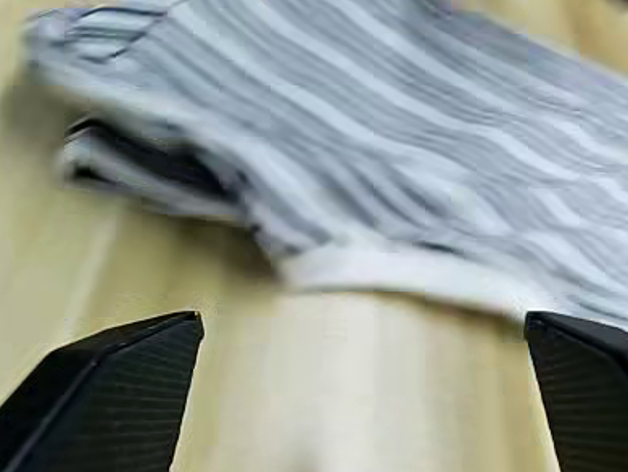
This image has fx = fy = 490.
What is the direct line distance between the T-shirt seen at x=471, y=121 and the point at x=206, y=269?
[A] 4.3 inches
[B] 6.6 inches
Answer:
[B]
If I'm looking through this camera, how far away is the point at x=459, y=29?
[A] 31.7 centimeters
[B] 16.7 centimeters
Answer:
[A]
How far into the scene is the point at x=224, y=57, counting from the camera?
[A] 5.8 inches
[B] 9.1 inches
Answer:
[B]
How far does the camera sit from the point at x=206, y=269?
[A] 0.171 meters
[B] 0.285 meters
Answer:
[A]
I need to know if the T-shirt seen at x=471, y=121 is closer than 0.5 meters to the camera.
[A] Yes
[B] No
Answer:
[A]
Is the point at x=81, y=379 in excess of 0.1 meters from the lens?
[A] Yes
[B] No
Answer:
[B]
